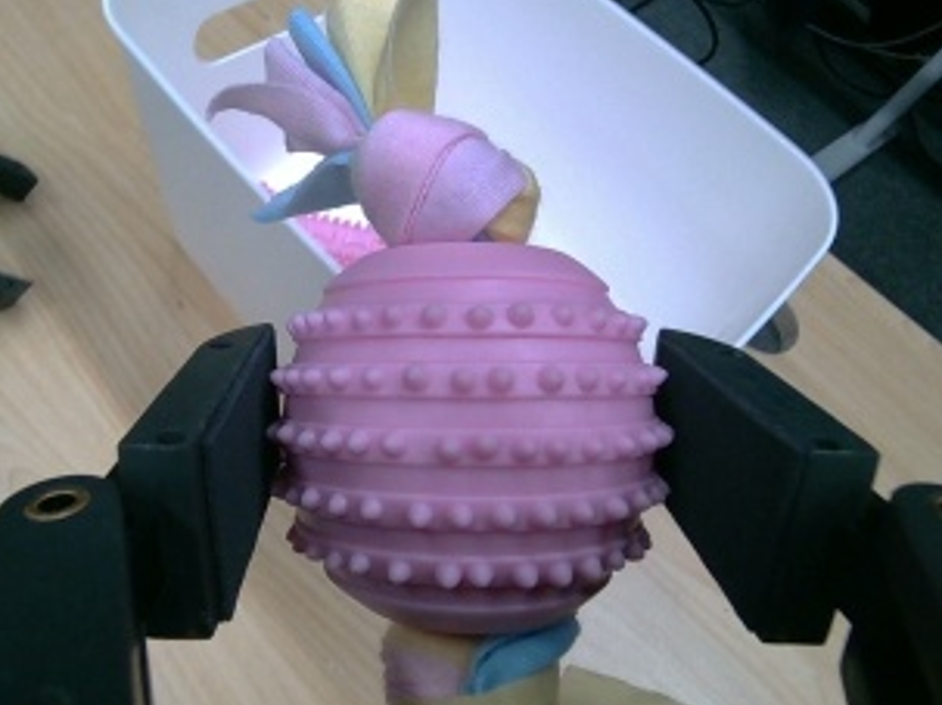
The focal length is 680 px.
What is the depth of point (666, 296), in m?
0.337
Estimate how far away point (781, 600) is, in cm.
7.2
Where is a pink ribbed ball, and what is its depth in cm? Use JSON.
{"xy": [471, 433], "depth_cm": 7.6}
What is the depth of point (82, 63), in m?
0.425
